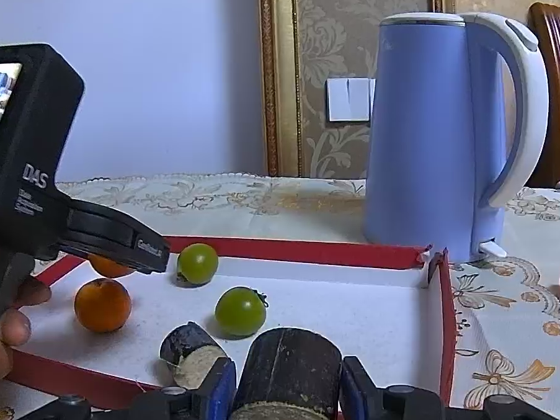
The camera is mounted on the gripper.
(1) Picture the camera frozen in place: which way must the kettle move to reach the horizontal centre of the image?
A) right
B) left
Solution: B
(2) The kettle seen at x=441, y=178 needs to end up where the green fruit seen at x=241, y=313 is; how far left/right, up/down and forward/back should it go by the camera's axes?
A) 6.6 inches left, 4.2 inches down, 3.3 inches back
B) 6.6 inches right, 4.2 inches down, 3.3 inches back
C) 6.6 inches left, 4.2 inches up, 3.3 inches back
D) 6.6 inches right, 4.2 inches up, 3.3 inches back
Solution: A
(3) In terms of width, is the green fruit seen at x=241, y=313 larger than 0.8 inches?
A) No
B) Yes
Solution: B
